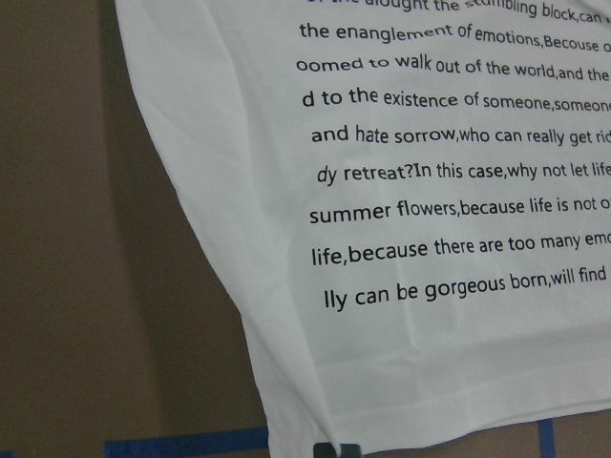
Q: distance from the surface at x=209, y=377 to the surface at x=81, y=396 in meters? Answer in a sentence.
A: They're about 0.058 m apart.
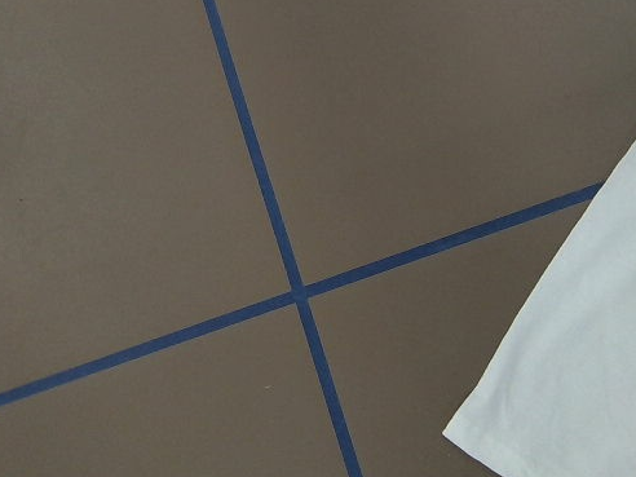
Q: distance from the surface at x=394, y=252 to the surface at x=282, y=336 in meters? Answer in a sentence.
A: They're about 0.112 m apart.
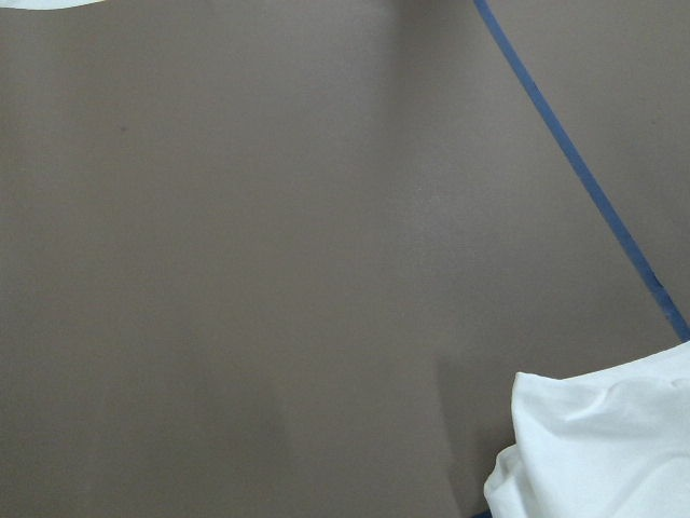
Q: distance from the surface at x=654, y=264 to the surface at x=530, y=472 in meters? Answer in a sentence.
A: They're about 0.155 m apart.
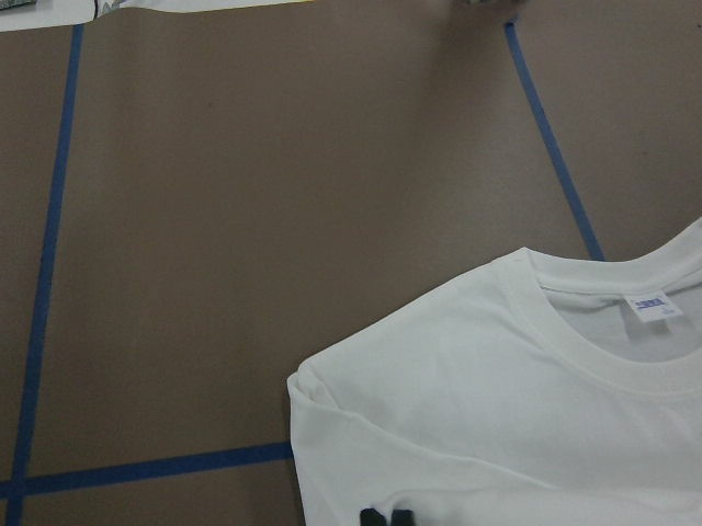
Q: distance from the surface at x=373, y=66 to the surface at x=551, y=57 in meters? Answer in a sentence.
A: They're about 0.161 m apart.
